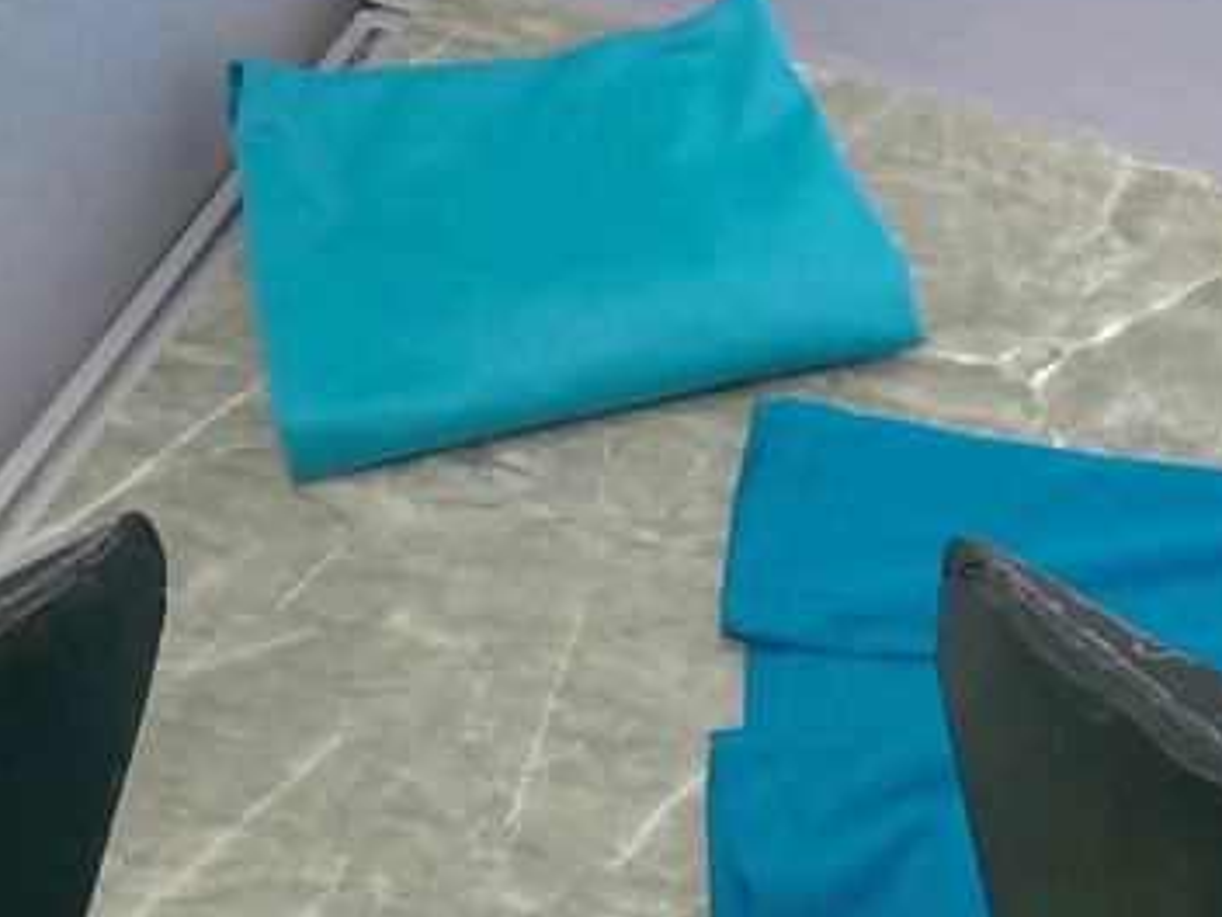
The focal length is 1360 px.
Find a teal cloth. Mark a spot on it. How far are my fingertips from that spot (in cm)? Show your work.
Where the fingertips would meet: at (545, 563), depth ≈ 14.9 cm
Teal cloth: at (623, 220), depth ≈ 53.6 cm
Forward = object depth - fingertip depth = 53.6 - 14.9 = 38.7 cm
Right of the fingertips ≈ 1.5 cm
Down from the fingertips ≈ -8.9 cm
Total distance = √(forward² + right² + down²) = √(38.7² + 1.5² + (-8.9)²) = 39.7 cm
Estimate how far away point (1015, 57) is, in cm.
61.9
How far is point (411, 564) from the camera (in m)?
0.47
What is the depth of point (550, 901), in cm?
39.7
